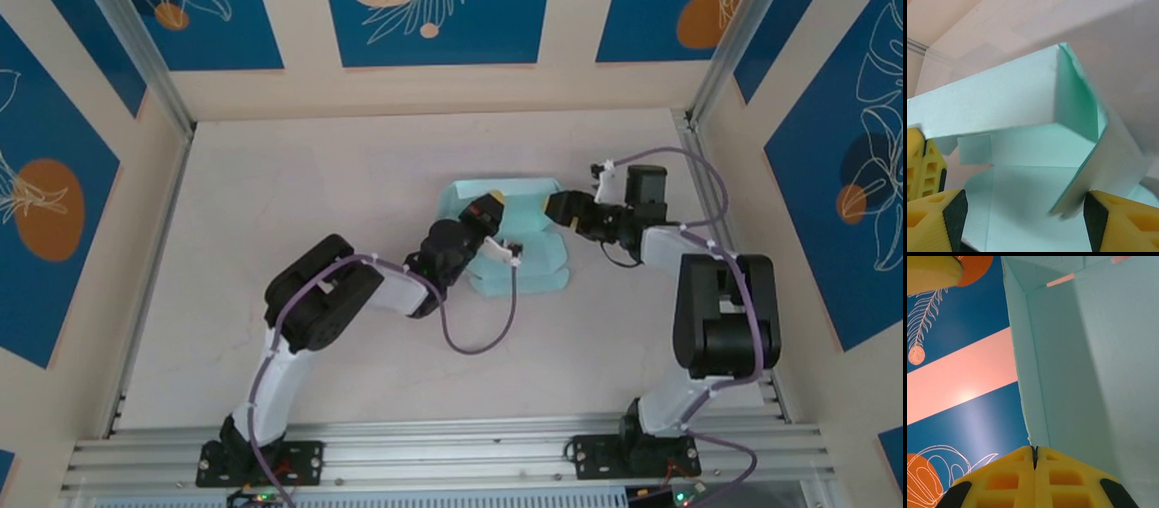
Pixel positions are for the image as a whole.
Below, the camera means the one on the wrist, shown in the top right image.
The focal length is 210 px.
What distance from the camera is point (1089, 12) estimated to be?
0.746ft

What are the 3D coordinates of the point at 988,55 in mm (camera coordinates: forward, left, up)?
(376, 82, 129)

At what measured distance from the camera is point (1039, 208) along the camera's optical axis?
21.4 cm

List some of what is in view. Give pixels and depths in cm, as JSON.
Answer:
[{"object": "box", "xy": [1012, 99], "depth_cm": 9.5}]

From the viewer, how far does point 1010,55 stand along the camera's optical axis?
12.70 inches

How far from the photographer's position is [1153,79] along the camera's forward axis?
16.5 centimetres

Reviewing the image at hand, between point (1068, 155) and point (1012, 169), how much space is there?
0.083 m

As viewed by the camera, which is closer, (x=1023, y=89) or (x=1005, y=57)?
(x=1023, y=89)

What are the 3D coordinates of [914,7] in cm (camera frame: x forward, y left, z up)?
(55.4, 33.1, 32.9)

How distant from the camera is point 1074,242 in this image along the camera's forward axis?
0.180 metres

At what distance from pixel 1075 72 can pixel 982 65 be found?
0.326 metres

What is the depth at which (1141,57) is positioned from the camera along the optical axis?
0.577ft

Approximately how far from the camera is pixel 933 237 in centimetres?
6.2

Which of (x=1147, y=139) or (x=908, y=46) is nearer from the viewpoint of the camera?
(x=1147, y=139)

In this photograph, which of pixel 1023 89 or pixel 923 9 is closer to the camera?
pixel 1023 89

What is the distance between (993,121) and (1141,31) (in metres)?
0.160

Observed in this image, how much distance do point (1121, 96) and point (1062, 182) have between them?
97mm

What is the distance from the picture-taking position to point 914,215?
69mm
